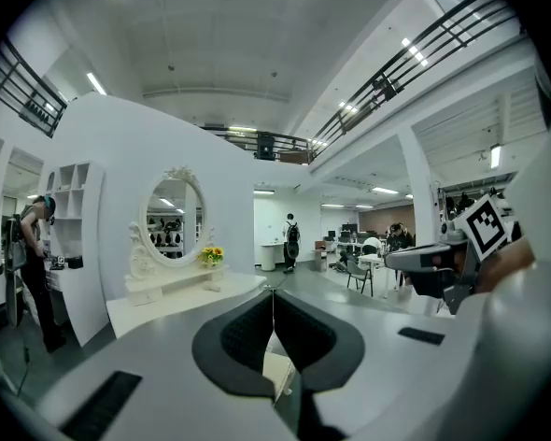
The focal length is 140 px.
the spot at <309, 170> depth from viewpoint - 137 inches
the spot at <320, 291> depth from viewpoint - 97 inches
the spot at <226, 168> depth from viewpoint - 54 inches
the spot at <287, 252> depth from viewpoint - 143 inches
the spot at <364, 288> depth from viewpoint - 102 inches
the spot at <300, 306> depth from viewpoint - 3 inches
